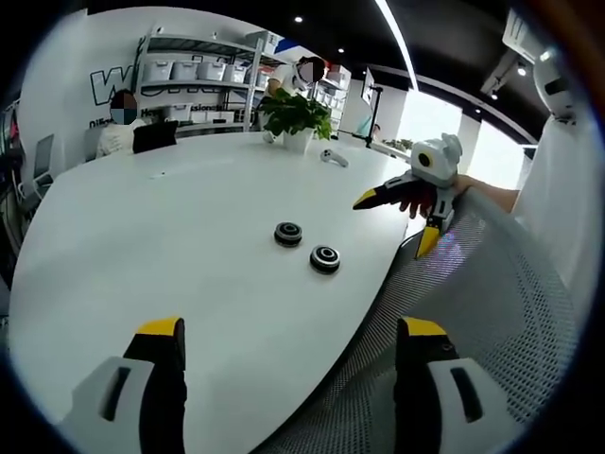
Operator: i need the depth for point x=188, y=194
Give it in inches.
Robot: 15.2 in
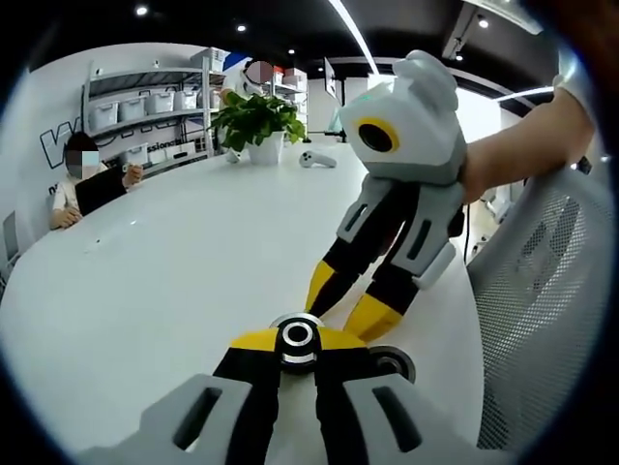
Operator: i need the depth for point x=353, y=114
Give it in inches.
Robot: 4.2 in
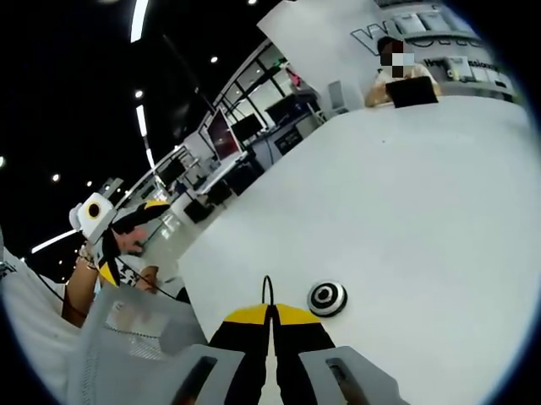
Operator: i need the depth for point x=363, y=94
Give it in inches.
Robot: 62.5 in
